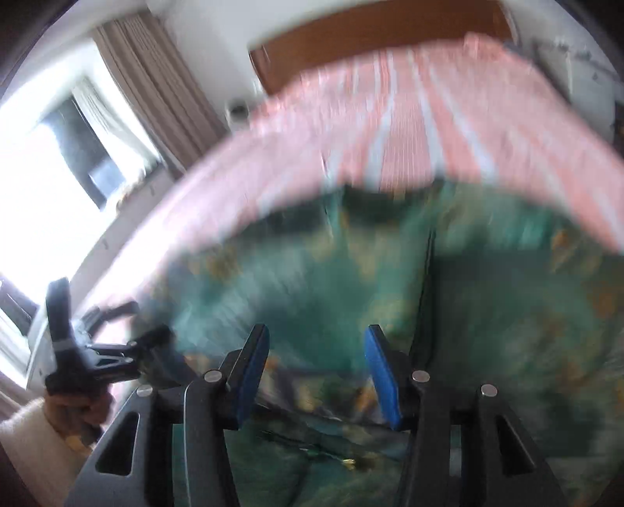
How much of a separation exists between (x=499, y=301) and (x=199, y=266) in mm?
315

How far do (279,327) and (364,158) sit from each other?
1.228 ft

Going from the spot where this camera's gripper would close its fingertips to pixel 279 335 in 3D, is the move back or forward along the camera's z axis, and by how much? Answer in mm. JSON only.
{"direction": "forward", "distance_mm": 51}

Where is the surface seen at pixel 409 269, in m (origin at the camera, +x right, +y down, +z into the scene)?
(0.073, 0.001, 0.173)

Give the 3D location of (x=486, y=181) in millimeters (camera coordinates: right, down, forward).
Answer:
(255, -127, 269)

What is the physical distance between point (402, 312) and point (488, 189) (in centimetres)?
19.3

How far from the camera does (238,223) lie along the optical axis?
425 millimetres

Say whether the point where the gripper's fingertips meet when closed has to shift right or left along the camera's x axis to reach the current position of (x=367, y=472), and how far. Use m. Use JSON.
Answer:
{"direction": "right", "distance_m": 0.033}

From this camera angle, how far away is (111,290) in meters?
0.504

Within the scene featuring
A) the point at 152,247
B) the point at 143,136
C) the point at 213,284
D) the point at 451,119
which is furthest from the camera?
the point at 143,136

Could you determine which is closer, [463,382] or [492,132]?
[463,382]

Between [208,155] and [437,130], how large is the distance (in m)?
2.103

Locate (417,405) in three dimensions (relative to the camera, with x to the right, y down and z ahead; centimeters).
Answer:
(3.4, 4.5, 6.4)

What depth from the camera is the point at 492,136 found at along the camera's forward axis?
341 millimetres

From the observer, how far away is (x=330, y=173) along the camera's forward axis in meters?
0.427

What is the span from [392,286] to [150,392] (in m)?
0.161

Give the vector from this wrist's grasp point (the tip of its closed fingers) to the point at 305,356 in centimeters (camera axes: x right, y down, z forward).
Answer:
(-0.7, 2.6, 3.4)

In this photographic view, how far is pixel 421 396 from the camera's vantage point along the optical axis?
0.212 ft

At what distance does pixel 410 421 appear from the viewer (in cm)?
6.1

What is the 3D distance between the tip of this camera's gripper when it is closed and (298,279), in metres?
0.083

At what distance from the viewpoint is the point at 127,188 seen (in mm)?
1534

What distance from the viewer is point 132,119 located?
4.730 feet

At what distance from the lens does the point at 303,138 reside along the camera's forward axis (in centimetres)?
65.7

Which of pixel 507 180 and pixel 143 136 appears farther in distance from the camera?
pixel 143 136

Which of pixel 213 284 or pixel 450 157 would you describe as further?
pixel 450 157

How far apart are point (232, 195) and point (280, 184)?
13.6 centimetres

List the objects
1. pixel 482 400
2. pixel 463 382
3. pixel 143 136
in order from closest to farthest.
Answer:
pixel 482 400 → pixel 463 382 → pixel 143 136
